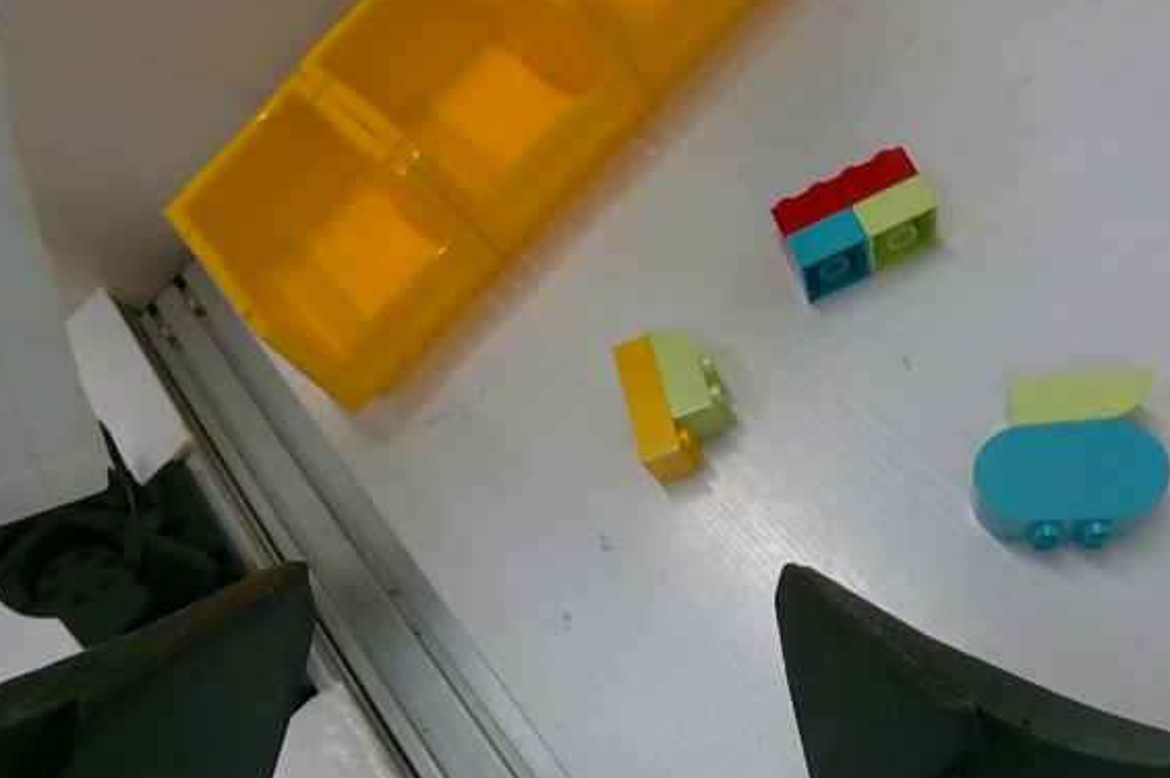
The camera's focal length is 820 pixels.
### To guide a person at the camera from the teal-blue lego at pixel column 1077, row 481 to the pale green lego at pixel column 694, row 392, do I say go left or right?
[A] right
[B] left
B

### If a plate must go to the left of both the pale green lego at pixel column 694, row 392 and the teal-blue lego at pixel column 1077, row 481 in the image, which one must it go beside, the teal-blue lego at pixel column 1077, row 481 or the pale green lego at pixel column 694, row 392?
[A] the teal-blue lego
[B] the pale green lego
B

